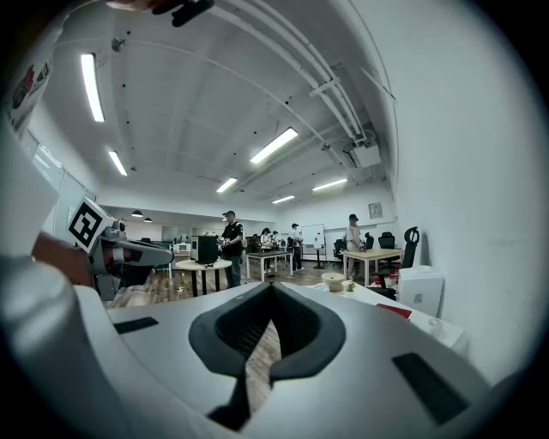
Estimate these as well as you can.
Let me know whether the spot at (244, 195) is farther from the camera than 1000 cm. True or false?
false
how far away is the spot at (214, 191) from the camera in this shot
534 cm
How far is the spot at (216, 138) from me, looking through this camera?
306 cm
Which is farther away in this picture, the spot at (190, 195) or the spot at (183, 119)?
the spot at (190, 195)
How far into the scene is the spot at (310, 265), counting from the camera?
516 cm
